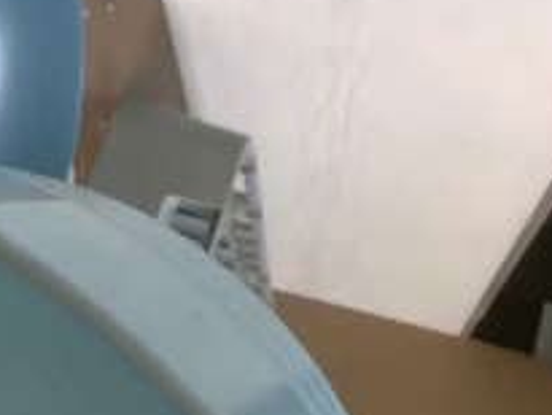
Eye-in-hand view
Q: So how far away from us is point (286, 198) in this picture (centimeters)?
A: Approx. 100.5 cm.
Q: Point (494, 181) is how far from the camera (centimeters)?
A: Approx. 83.3 cm.
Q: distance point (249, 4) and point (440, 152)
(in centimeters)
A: Approx. 23.0 cm.
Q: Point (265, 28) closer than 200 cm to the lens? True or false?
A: True.
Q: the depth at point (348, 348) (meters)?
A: Approx. 1.244 m.
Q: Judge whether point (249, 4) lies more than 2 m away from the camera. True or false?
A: False.
